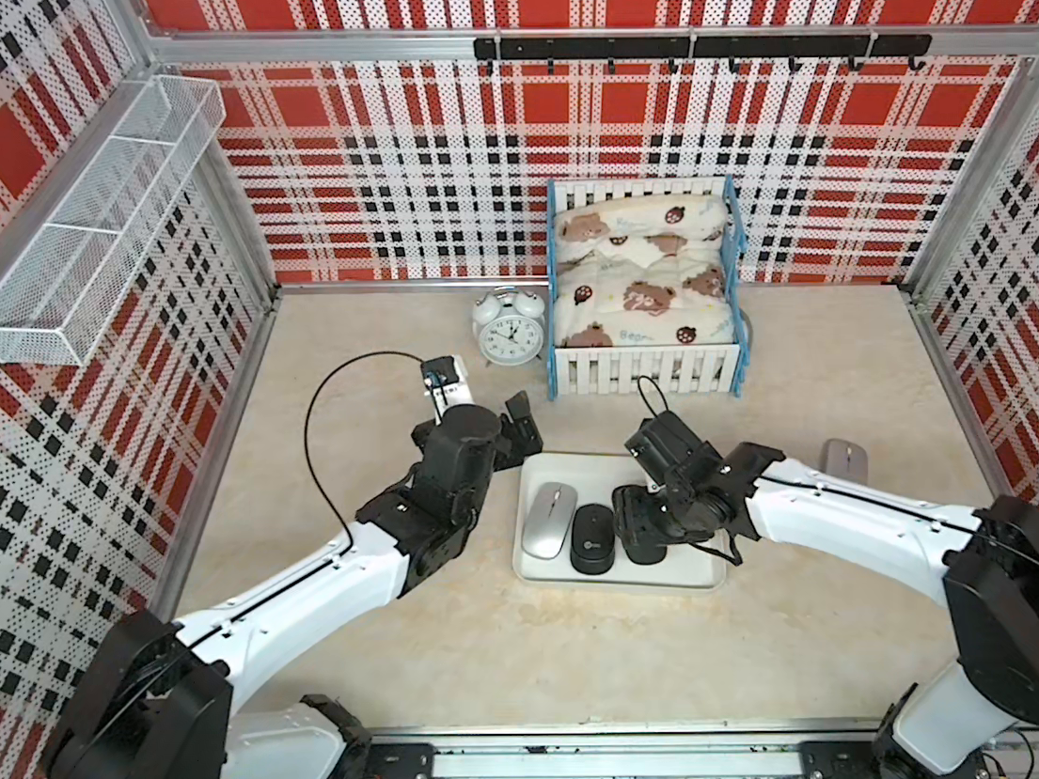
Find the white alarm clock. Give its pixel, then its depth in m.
(511, 325), 1.063 m
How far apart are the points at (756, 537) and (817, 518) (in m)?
0.080
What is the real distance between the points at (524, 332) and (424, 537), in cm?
51.7
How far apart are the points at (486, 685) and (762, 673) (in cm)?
33.3
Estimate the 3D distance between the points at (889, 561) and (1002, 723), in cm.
14.9
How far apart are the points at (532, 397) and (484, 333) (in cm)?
12.7
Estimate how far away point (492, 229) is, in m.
1.225
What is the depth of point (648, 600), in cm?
88.0
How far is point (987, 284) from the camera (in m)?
1.085
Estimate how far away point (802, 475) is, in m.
0.598
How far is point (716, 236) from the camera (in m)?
1.127
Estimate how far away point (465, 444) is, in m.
0.615
